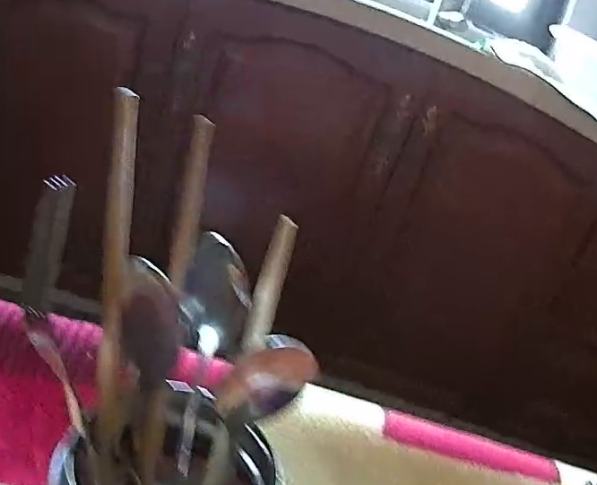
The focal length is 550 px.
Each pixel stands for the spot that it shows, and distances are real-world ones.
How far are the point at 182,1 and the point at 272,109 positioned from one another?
237 mm

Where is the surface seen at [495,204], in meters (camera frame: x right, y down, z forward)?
(0.360, -0.083, 0.974)

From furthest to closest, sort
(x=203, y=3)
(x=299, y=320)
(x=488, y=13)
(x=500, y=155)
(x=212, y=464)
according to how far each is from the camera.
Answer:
(x=488, y=13)
(x=299, y=320)
(x=500, y=155)
(x=203, y=3)
(x=212, y=464)

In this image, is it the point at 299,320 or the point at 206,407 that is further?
the point at 299,320

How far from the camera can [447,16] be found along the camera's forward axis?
1189mm

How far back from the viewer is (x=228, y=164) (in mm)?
975

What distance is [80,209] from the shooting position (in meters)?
1.020

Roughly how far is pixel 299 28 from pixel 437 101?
25.1 cm

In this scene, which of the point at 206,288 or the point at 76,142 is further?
the point at 76,142

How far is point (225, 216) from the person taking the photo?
1.022 metres

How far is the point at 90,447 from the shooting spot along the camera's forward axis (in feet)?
0.587

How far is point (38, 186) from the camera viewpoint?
0.995 m

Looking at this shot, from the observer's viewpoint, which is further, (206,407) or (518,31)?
(518,31)

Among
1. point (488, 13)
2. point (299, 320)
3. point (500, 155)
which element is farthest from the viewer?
point (488, 13)

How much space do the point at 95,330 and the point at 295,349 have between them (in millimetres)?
189

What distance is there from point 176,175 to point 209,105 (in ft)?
0.485

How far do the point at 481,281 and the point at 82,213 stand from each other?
2.571ft

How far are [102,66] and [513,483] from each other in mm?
868

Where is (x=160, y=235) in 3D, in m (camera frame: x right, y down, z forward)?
(-0.262, -0.017, 1.045)

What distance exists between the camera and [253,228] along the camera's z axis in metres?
1.029

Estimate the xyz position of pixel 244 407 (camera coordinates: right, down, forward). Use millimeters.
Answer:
(-19, 58, 187)

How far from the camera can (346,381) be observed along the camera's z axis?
1.184 metres

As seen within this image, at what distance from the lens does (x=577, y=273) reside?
1014 mm
